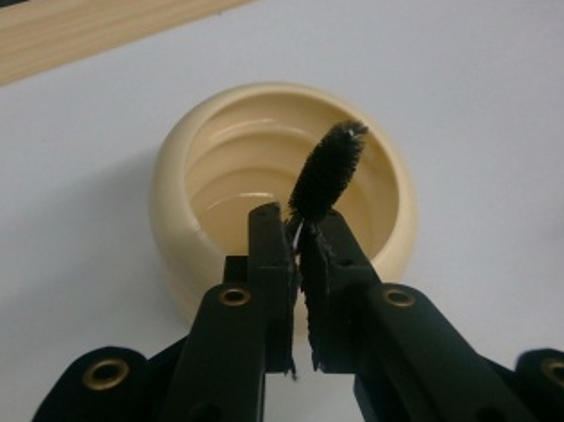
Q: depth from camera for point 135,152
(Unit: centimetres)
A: 23.9 centimetres
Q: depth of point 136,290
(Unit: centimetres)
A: 20.6 centimetres
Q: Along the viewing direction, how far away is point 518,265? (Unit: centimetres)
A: 26.5 centimetres
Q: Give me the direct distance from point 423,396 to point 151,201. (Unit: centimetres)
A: 10.5 centimetres
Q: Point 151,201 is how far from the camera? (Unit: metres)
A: 0.132 metres
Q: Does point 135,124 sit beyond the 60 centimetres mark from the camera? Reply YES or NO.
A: NO
